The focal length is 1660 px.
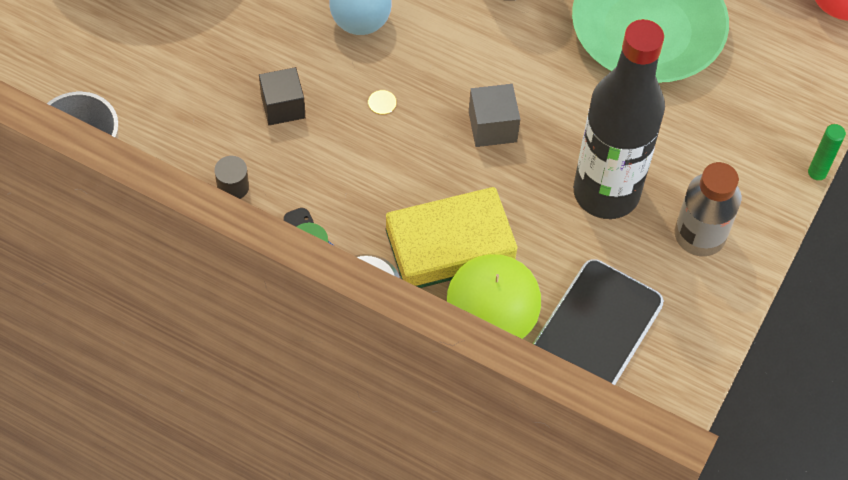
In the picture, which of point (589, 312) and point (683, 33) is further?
point (683, 33)

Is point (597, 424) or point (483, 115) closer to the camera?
point (597, 424)

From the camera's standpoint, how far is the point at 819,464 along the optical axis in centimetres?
223.1

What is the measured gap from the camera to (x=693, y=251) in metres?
1.425

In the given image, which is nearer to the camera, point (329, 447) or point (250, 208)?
point (250, 208)

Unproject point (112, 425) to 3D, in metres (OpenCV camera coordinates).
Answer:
(-0.212, 0.126, 1.128)

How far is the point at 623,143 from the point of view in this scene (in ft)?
4.382

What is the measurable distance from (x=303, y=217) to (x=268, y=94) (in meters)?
0.116

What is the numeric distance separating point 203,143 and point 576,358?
384 mm

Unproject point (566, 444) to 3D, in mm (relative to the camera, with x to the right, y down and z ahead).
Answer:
(66, 95, 766)

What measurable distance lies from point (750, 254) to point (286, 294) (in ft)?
2.395

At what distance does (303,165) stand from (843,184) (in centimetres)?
122.0

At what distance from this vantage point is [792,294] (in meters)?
2.353

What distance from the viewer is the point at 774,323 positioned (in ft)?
7.646

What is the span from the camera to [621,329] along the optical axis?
4.542 feet

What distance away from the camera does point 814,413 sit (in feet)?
7.435

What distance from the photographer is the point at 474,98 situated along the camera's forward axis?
1.456m
